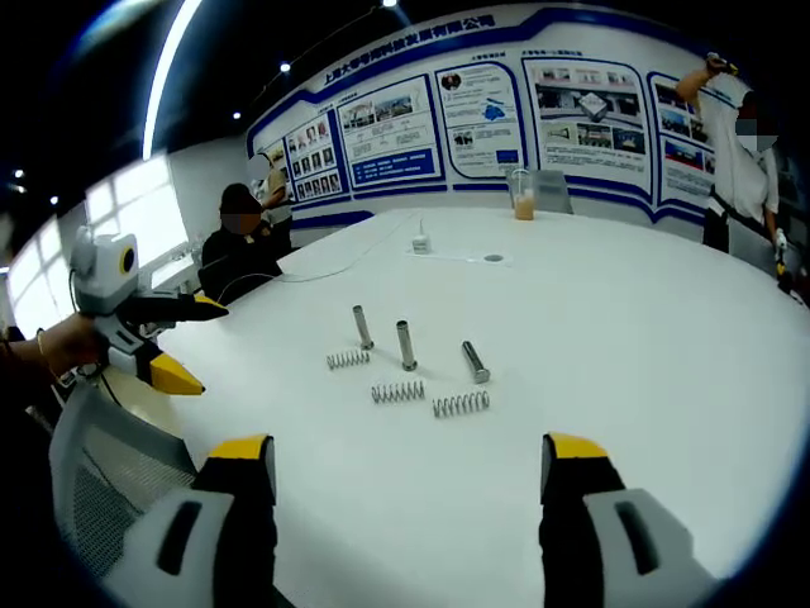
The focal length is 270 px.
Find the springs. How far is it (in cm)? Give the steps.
Pixel: (399, 392)
Endpoints: (372, 395), (424, 389)
Span in the image = sqrt((424 - 372)**2 + (395 - 389)**2) = 52 px
True span ~ 5.2 cm
Depth = focal length * true span / span in the image = 270 * 5.2 / 52 = 27.0 cm
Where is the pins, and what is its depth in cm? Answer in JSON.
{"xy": [405, 346], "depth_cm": 27.5}
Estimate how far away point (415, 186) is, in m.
2.399
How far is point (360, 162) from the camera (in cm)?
255.0
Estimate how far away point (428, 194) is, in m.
2.384
